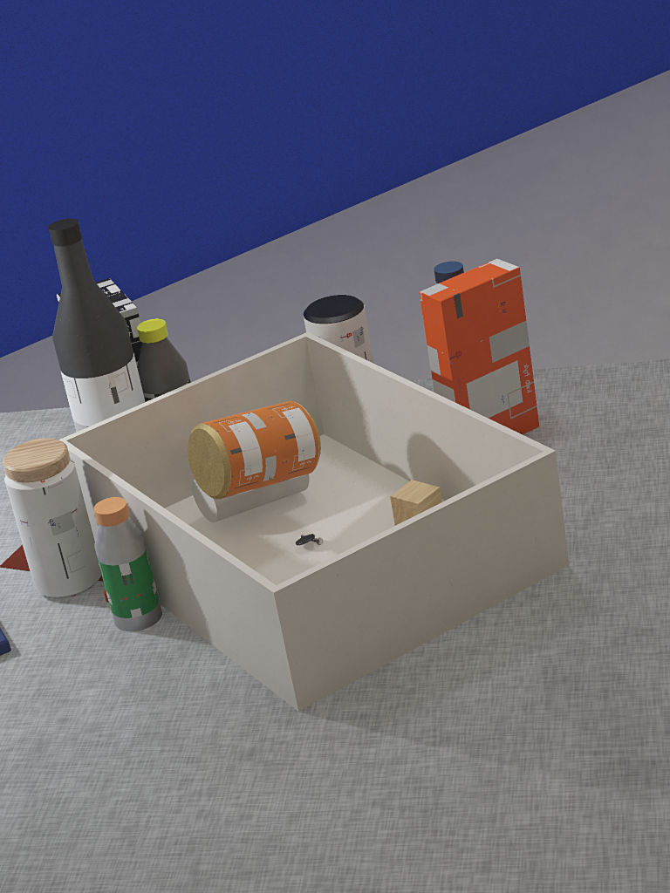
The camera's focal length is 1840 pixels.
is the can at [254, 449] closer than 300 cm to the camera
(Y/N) Y
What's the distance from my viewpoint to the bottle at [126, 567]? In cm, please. 167
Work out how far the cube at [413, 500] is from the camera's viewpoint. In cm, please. 176
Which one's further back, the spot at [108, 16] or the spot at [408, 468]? spot at [108, 16]
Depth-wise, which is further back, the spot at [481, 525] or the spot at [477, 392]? spot at [477, 392]
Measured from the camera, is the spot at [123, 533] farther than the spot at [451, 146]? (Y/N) N
